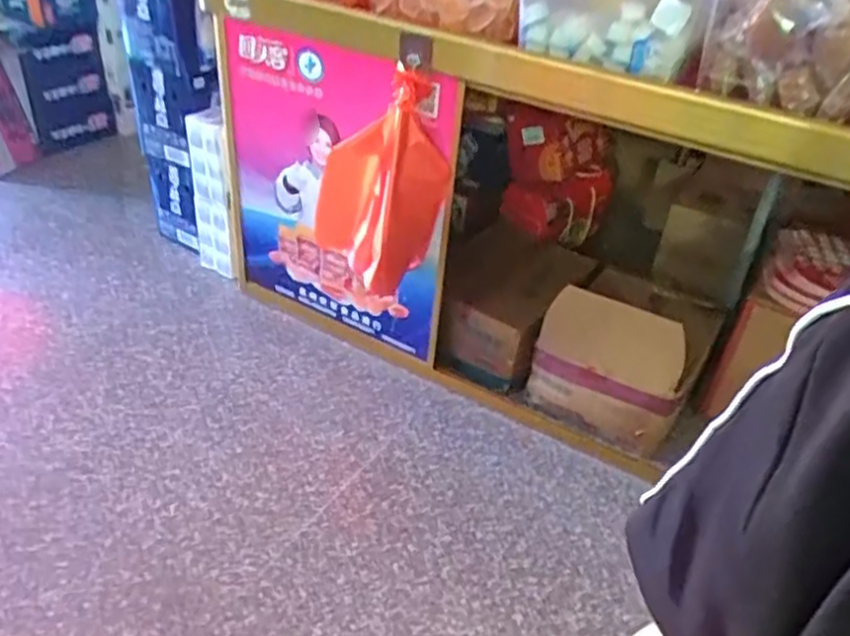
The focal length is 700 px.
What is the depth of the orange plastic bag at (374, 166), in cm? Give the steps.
Endpoints: (432, 87), (315, 238)
True size ~ 35.4 cm
Size in the image = sqrt((432 - 315)**2 + (238 - 87)**2) = 191 px
Depth = focal length * true size / size in the image = 700 * 35.4 / 191 = 129.7 cm
